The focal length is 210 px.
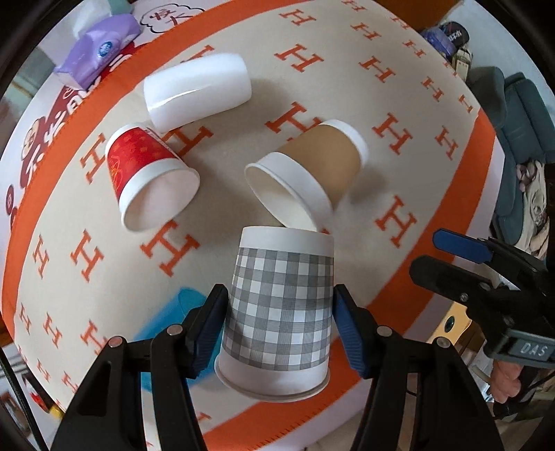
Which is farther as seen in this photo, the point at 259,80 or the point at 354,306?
the point at 259,80

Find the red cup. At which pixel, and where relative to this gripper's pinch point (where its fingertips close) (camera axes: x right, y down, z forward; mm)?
(149, 173), offset (-84, -76, -12)

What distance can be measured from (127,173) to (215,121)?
0.108 meters

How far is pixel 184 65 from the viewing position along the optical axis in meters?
0.130

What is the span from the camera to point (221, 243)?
19.0cm

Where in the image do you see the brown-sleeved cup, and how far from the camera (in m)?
(312, 170), 0.133 m

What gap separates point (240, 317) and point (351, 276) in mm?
142

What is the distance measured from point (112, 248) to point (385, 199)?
296mm

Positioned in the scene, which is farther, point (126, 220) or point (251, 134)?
point (251, 134)

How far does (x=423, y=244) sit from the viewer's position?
0.705 ft

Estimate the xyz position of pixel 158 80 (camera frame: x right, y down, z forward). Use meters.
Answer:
(-0.100, -0.131, 0.124)

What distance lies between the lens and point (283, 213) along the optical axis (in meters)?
0.188

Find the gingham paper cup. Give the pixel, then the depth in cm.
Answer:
(277, 312), 9.2 cm

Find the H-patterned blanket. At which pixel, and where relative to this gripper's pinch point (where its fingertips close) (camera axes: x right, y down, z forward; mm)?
[399, 87], offset (176, -247, 82)

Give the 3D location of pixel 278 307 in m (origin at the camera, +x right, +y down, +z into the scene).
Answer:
(0.001, 0.033, 0.092)

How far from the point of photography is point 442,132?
8.71 inches

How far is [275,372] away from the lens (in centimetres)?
8.5

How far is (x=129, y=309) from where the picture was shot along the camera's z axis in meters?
0.178

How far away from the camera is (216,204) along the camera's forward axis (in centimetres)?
18.9

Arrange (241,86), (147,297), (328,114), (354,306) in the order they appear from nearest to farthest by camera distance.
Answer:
(354,306) → (241,86) → (147,297) → (328,114)

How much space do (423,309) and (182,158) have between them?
33.2 centimetres
